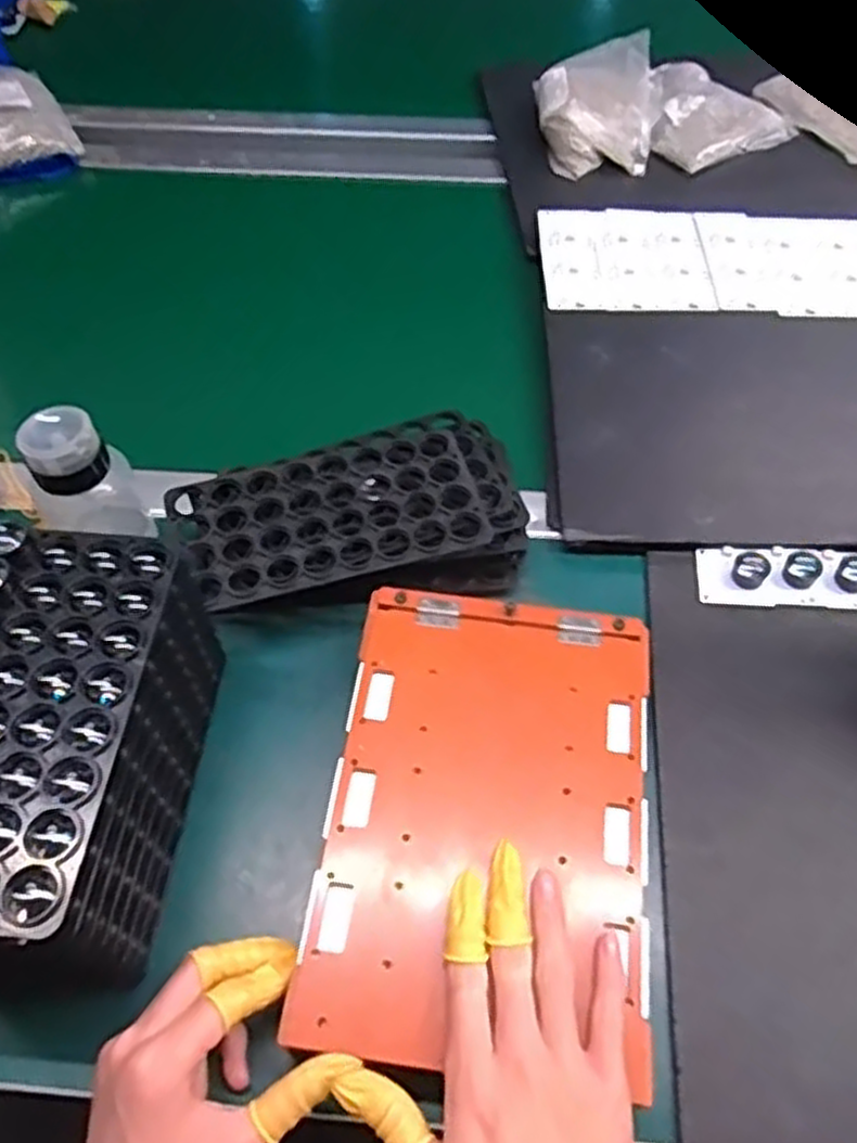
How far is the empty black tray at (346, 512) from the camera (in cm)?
55.1
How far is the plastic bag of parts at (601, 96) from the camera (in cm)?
83.7
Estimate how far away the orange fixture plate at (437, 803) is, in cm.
43.5
